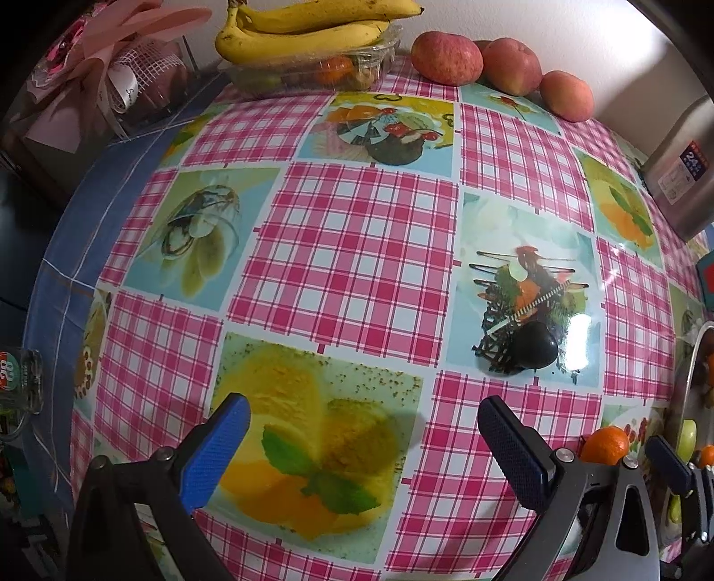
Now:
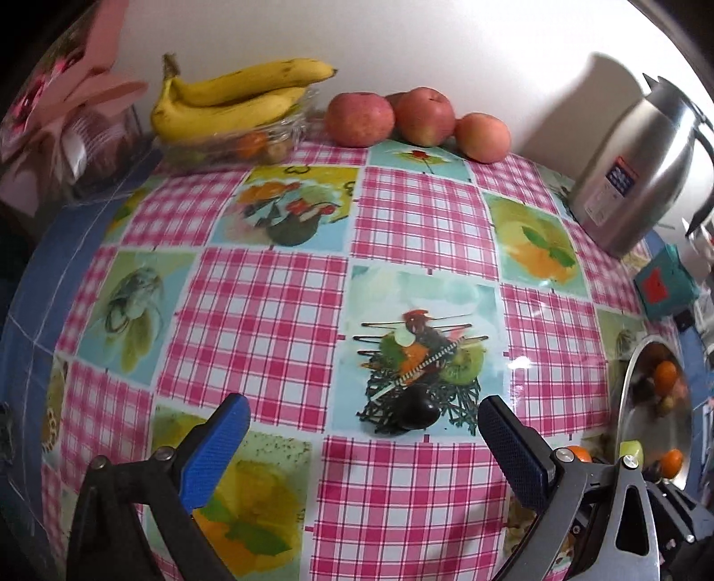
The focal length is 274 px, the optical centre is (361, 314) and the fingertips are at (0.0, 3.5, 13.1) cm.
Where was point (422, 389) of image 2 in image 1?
[541, 325]
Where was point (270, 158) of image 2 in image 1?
[356, 84]
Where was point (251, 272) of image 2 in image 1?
[350, 188]
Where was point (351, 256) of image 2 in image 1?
[461, 183]
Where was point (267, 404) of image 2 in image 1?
[374, 331]
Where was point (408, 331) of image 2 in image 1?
[521, 266]
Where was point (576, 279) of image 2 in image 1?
[654, 248]
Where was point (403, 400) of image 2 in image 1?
[520, 336]
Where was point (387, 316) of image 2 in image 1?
[501, 248]
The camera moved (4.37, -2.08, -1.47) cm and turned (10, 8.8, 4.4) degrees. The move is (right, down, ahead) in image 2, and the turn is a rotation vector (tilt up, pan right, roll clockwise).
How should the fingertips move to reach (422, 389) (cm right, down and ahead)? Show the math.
In image 1: (541, 325)
Lens distortion: too large to triangulate
Estimated depth ≈ 14.8 cm
Right of the camera ≈ 3.4 cm
Down from the camera ≈ 4.2 cm
Offset = (right, down, depth) - fingertips = (3.4, 4.2, 14.8) - (0.0, 3.5, 13.1) = (3.4, 0.7, 1.7) cm
Would closing now pinch that exact spot? maybe
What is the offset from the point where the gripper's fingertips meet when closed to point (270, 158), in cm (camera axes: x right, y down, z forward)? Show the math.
In image 1: (356, 84)
Lens distortion: too large to triangulate
Estimated depth ≈ 24.5 cm
Right of the camera ≈ -9.7 cm
Down from the camera ≈ -16.5 cm
Offset = (right, down, depth) - fingertips = (-9.7, -16.5, 24.5) - (0.0, 3.5, 13.1) = (-9.7, -20.0, 11.4) cm
Would closing now pinch that exact spot? no
